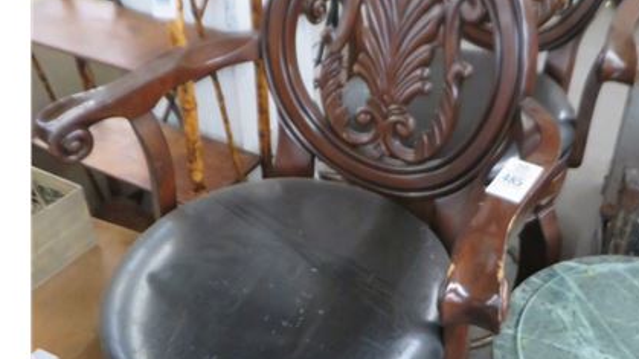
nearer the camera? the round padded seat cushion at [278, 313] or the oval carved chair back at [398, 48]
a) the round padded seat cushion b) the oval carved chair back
a)

